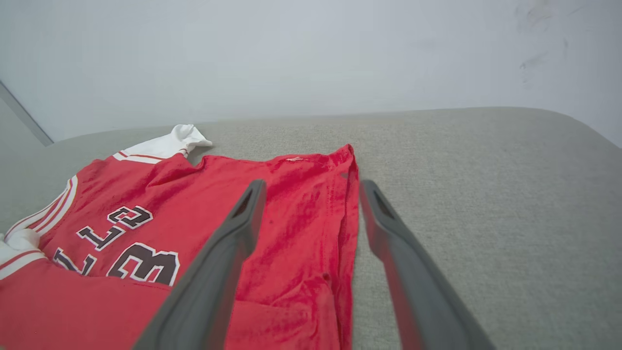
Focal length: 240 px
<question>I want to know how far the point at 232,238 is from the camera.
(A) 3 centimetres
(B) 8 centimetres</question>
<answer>B</answer>
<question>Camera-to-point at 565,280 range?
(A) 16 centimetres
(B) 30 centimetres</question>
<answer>A</answer>
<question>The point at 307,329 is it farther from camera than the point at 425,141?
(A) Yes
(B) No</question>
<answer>B</answer>
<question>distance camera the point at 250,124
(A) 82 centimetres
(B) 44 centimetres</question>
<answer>B</answer>
